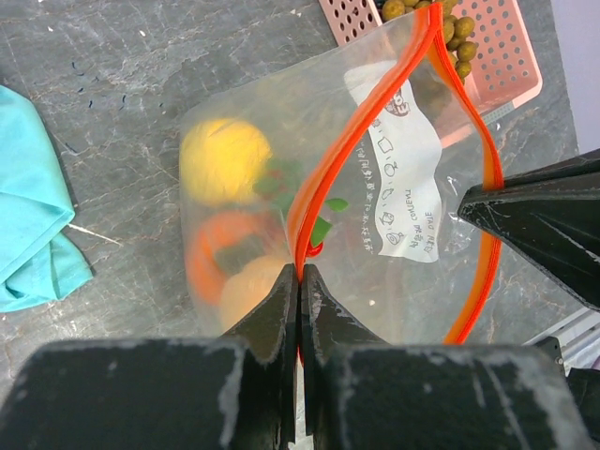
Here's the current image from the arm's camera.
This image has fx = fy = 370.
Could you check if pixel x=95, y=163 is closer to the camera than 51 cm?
Yep

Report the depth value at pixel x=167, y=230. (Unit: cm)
34.1

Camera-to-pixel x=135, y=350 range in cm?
3.3

